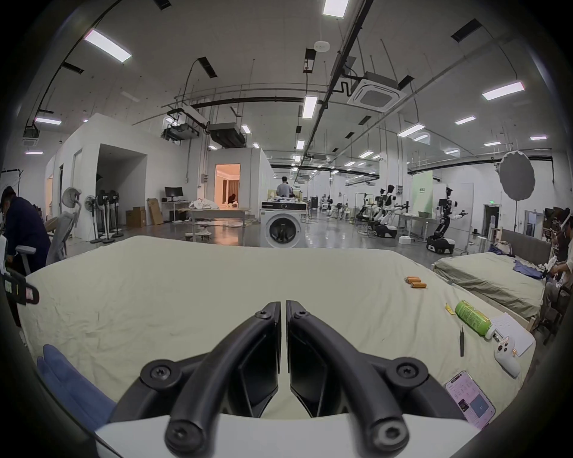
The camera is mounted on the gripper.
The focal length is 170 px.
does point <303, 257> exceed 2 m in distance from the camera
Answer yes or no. No.
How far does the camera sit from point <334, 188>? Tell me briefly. The camera sees point <334, 188> at a depth of 7.74 m.
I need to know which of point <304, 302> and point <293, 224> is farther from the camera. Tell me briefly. Ranking point <304, 302> and point <293, 224> by depth, the farther comes out as point <293, 224>.
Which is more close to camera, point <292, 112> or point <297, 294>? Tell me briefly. Comparing how far point <292, 112> and point <297, 294> are from the camera, the nearer is point <297, 294>.
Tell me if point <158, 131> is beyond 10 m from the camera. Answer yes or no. No.
